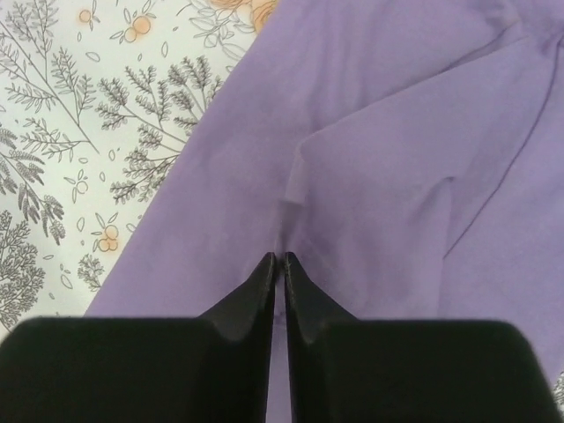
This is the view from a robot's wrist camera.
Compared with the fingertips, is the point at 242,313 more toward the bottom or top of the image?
bottom
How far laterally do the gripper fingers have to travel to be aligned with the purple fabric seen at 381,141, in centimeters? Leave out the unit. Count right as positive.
+5.5
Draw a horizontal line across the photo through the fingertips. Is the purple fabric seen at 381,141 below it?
no
